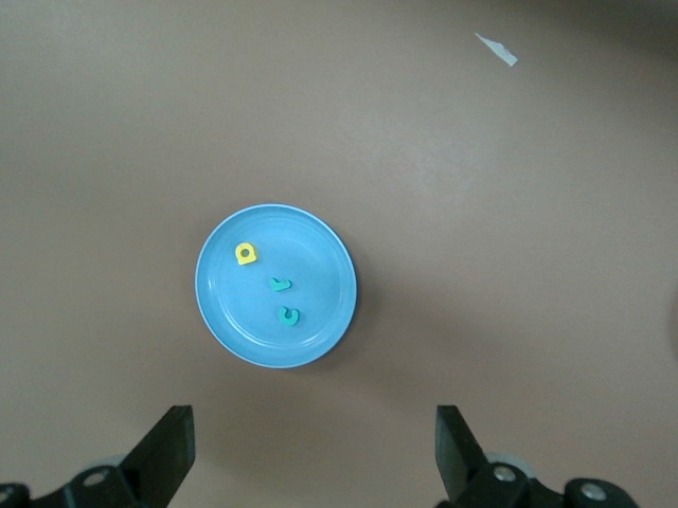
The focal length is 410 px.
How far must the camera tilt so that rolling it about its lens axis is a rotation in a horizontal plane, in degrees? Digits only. 11
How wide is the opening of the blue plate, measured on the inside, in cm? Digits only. 19
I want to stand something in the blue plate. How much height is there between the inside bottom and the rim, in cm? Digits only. 2
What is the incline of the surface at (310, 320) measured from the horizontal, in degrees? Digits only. 5
